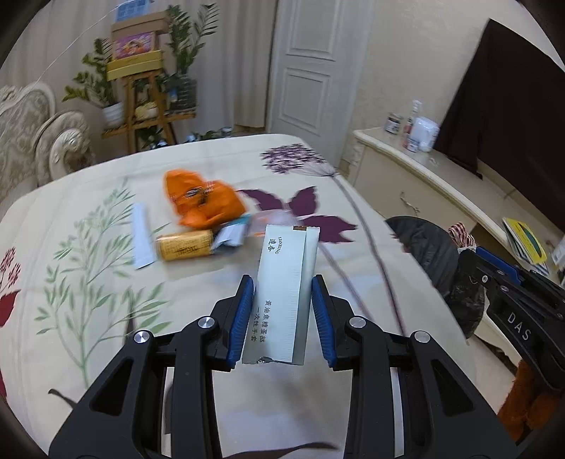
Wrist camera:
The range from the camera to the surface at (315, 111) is 1588 mm.
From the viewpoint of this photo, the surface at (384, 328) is 157 mm away.
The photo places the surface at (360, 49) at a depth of 1033 mm.
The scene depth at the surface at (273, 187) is 284 mm.
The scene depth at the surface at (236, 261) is 197 mm.
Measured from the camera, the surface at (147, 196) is 249 mm away.
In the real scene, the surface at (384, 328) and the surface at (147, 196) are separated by 311 mm, point to point.
